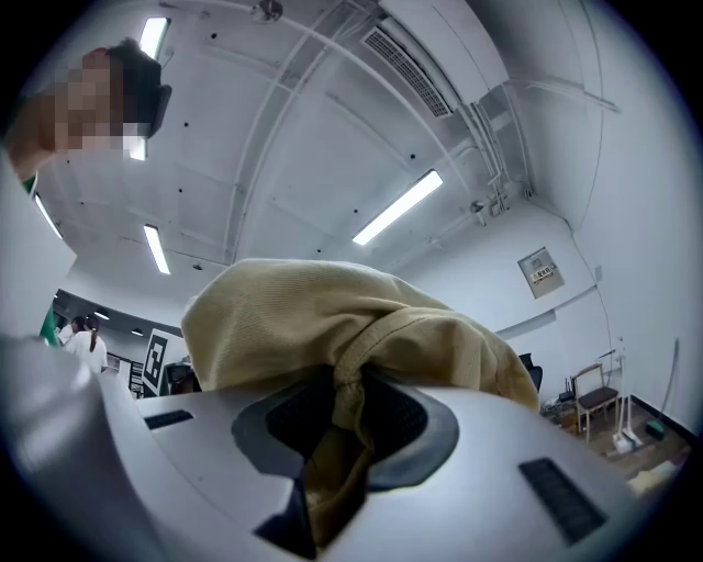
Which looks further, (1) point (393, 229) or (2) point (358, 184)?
(1) point (393, 229)

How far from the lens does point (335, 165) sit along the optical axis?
5.732 ft

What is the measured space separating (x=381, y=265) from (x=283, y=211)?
1975 mm

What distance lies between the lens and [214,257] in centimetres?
291.6

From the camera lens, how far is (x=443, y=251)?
258.6cm

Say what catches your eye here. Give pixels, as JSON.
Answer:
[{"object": "garment", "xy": [328, 319]}]

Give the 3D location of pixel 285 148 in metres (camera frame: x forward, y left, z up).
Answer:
(1.424, 0.701, 1.475)

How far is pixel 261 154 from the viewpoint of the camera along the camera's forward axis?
139.1 centimetres

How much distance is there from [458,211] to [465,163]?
2.675ft

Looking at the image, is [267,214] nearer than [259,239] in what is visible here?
Yes

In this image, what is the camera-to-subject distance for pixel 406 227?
2.555 m

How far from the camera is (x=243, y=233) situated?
232.8cm

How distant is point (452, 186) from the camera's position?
6.010 feet

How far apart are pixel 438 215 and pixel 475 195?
0.612 metres

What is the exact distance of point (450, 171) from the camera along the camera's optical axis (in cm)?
165.5

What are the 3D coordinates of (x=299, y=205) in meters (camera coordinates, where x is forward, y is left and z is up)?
(2.206, 0.733, 1.150)

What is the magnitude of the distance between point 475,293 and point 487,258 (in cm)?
55.6

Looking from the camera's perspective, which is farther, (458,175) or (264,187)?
(264,187)
